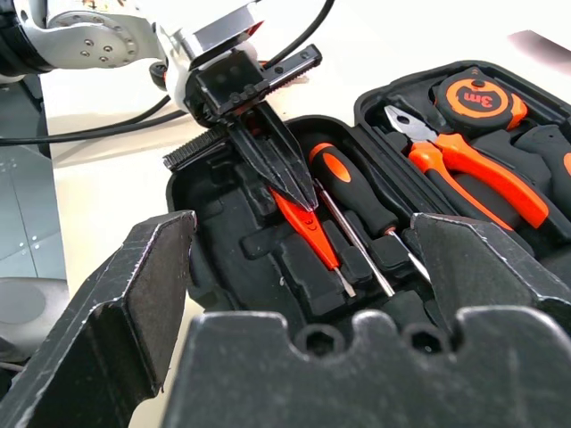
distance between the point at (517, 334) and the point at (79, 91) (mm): 472
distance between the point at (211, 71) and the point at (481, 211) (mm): 175
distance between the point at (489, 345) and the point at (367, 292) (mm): 156
